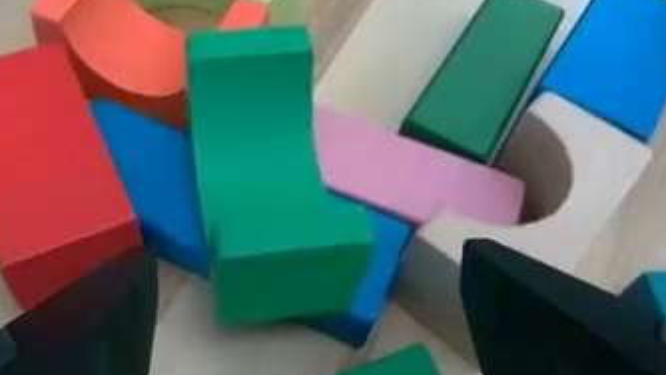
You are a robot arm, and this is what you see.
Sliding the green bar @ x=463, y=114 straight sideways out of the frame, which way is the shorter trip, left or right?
right
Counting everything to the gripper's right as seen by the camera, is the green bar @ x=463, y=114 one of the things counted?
yes
